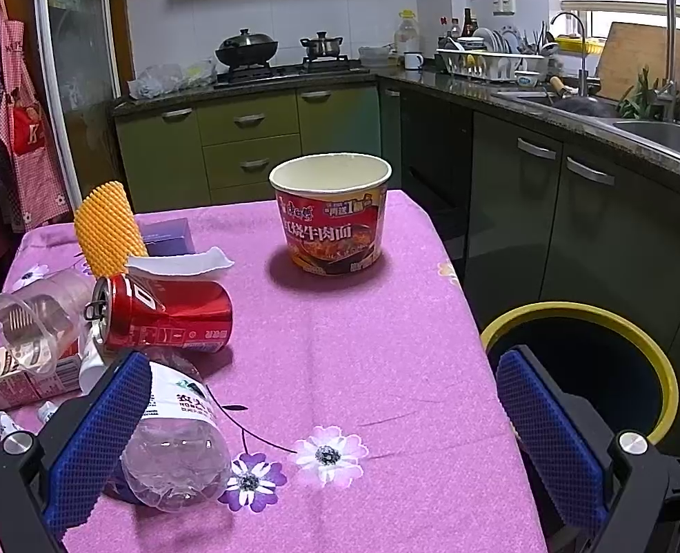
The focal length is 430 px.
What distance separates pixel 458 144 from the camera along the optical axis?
1272mm

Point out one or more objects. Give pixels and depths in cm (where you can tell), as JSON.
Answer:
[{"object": "yellow-rimmed dark bin", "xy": [661, 369], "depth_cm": 35.5}, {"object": "crushed red can", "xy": [161, 313], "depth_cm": 30.0}, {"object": "clear plastic bottle", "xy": [178, 438]}, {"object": "red noodle bowl", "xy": [331, 213], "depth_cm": 42.1}, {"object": "clear plastic cup", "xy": [36, 324]}]

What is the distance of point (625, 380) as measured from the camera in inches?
16.13

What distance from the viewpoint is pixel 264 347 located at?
0.375 m

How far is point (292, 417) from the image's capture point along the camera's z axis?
1.004 feet

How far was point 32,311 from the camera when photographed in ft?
1.047

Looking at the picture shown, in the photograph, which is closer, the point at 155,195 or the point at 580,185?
the point at 580,185

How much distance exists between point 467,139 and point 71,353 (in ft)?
3.901

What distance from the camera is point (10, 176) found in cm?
109.1

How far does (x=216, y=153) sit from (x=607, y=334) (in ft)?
5.967

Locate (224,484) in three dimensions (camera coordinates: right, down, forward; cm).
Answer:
(-6.7, 12.7, 22.8)

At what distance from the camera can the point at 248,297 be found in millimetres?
444

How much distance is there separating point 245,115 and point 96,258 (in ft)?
5.364

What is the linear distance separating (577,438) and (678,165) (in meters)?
0.735

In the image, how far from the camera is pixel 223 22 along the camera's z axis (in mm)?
2000

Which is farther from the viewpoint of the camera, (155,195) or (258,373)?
(155,195)

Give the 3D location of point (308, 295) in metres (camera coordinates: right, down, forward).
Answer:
(-0.033, 0.019, 0.443)
